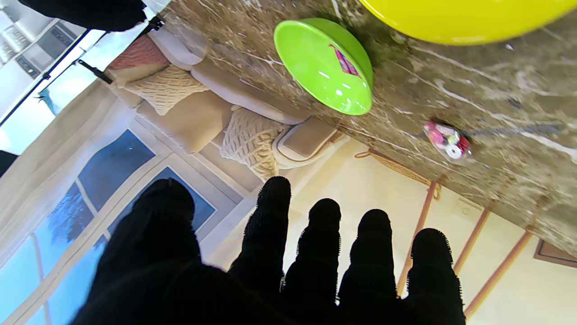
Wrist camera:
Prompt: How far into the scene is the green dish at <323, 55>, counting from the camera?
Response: Roughly 309 mm.

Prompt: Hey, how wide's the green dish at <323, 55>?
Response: Roughly 130 mm.

